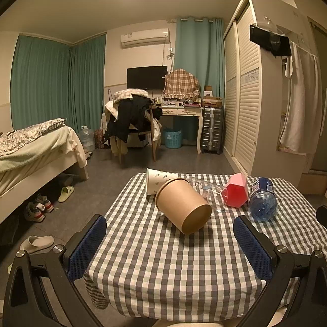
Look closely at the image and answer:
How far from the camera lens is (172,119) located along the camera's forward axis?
2.55 metres

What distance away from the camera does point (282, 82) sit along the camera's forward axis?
31.90 inches

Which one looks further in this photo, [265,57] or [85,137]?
[85,137]

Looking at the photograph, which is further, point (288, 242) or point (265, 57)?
point (265, 57)

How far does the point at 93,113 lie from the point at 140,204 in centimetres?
307.1

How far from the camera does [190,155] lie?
219.3cm

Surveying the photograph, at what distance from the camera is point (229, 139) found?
2.02m

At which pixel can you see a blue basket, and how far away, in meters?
(173,138), 2.439 meters

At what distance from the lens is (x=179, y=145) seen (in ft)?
8.23

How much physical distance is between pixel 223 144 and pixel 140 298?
248.2 centimetres

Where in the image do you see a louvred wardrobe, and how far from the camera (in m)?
(243, 100), 1.455 m

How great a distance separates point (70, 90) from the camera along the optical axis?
8.831 ft

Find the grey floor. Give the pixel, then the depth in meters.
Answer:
[130,166], 1.857 meters

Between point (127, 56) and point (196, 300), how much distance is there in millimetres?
3132

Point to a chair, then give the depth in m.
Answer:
(153,144), 1.876 m

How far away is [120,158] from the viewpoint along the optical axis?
73.74 inches

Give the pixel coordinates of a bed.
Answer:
(22,151)

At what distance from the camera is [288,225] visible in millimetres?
245

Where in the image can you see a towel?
(299, 105)

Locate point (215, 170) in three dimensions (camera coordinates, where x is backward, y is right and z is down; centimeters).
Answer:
(-171.8, 60.1, 7.9)

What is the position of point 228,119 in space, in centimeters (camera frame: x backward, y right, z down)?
(-209.1, 94.9, -65.3)

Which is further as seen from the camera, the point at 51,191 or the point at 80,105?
the point at 80,105

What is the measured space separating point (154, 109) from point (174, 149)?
83.9 centimetres
